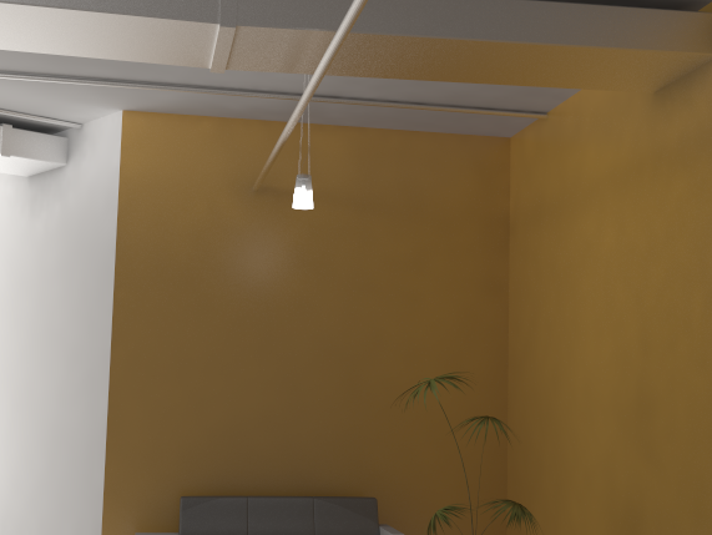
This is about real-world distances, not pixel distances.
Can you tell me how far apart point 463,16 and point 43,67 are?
4.22m

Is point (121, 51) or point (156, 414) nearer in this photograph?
point (121, 51)

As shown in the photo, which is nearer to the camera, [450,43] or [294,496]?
[450,43]

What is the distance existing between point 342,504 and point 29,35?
549 centimetres

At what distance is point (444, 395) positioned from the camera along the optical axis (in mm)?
11326

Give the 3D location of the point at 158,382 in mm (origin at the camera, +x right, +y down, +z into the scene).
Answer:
(-1921, 1119, 10805)

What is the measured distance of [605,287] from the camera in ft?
29.9

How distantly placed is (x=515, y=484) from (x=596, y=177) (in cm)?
342

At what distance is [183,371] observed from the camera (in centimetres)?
1086

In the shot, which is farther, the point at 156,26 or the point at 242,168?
the point at 242,168

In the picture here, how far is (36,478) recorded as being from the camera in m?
11.7

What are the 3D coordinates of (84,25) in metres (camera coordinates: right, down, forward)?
(-1.70, -1.52, 6.94)

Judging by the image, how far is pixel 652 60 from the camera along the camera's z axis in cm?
755

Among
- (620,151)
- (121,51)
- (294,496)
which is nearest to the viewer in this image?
(121,51)

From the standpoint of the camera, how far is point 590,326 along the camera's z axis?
9395mm

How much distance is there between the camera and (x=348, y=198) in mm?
11353

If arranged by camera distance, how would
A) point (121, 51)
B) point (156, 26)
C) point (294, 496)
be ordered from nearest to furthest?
point (156, 26) < point (121, 51) < point (294, 496)

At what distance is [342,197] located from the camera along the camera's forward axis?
11344mm

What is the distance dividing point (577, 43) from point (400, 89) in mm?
2934

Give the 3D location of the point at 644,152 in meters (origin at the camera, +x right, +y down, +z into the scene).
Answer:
(2.22, -0.89, 8.51)

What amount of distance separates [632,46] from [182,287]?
5339 mm

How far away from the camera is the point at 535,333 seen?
422 inches

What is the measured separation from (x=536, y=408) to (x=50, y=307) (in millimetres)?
5233
